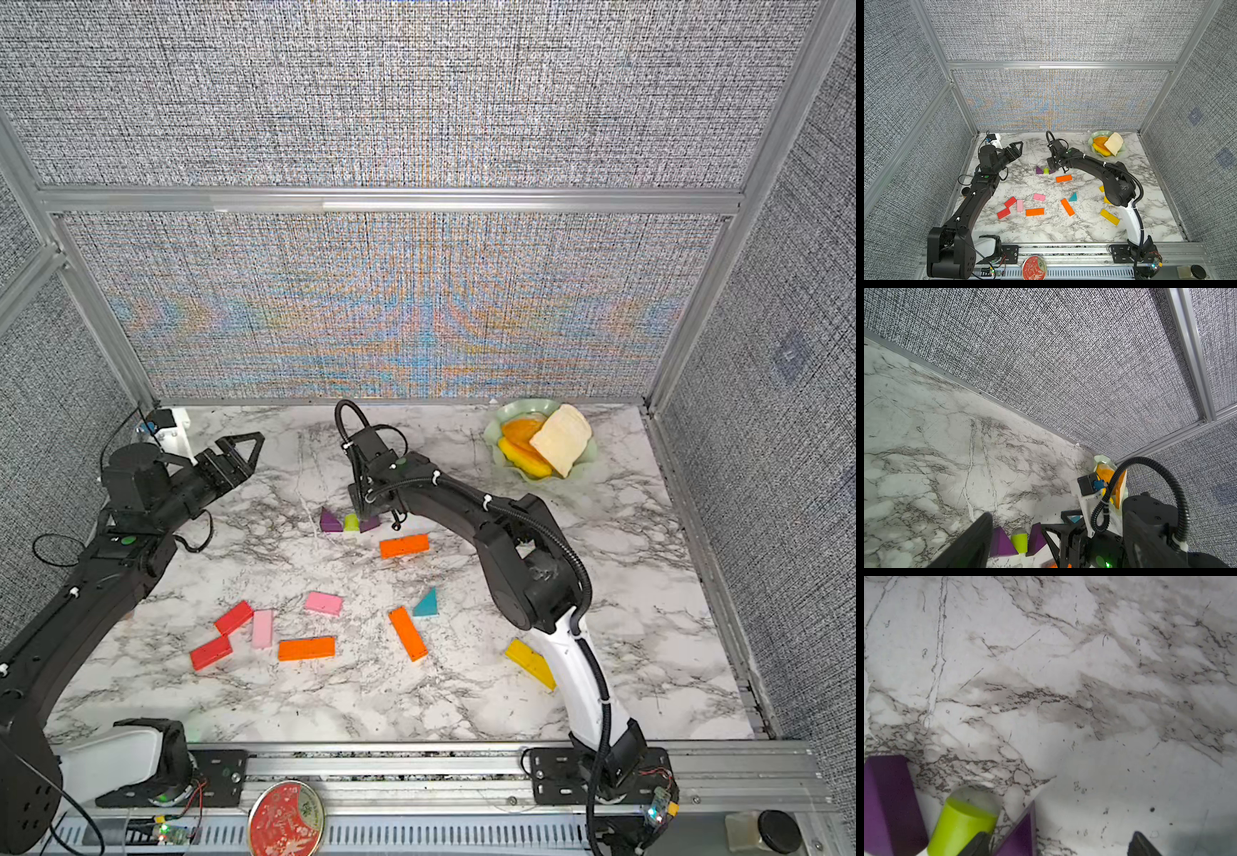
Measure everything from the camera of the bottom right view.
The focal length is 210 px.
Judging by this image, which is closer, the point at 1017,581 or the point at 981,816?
the point at 981,816

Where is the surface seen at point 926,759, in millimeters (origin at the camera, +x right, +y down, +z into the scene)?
(-84, 28, 148)

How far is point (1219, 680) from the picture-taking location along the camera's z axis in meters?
0.15

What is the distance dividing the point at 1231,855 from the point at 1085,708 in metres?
0.14

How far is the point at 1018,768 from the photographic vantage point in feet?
0.47

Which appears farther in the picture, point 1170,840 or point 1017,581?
point 1017,581

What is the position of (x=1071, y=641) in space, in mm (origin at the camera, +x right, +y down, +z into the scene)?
(15, -50, 159)

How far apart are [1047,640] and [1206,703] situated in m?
0.12

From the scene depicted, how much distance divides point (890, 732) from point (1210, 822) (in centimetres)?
22.7

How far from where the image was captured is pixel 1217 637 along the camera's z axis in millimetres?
158

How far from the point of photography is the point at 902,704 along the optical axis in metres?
0.15

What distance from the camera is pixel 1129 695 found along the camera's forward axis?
0.497 feet

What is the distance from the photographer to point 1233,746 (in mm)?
144

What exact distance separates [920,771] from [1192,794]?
7.35 inches

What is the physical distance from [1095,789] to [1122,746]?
3.3cm

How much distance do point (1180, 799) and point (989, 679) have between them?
6.08 inches

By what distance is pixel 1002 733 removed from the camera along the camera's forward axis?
149mm

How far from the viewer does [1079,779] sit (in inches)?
5.61

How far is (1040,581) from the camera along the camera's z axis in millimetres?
167

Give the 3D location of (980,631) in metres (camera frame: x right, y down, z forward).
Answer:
(-0.050, -0.057, 0.161)
